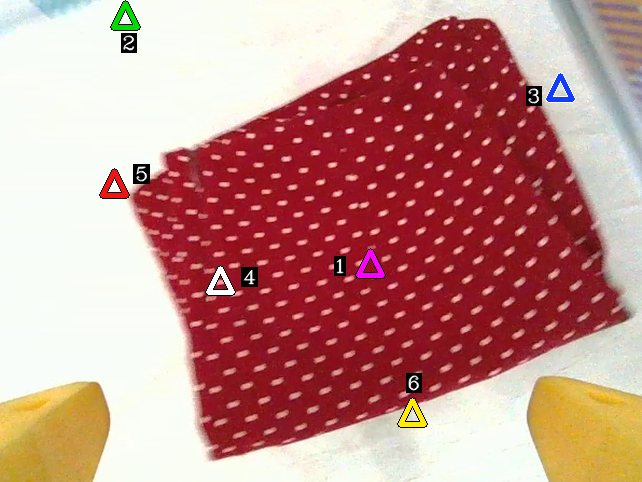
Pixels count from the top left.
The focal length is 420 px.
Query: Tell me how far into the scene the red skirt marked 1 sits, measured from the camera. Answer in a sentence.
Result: Along the camera's viewing axis, the red skirt marked 1 is 25.2 cm out.
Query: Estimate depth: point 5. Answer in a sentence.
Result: The distance from the camera to point 5 comes out to 32.7 cm.
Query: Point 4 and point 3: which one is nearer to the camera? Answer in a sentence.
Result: Of point 4 and point 3, nearest the camera position is point 4.
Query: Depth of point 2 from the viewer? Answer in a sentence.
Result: The distance between the lens and point 2 is 35.2 cm.
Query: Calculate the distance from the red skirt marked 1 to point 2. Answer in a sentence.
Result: Measured in 3D, the distance from the red skirt marked 1 to point 2 is 29.9 cm.
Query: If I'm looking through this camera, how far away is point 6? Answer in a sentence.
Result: In this image, the depth of point 6 is roughly 27.3 cm.
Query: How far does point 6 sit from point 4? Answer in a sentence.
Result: distance from point 4 to point 6 is roughly 14.9 cm
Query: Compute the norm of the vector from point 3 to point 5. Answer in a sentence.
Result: Point 3 and point 5 are 33.7 cm apart.
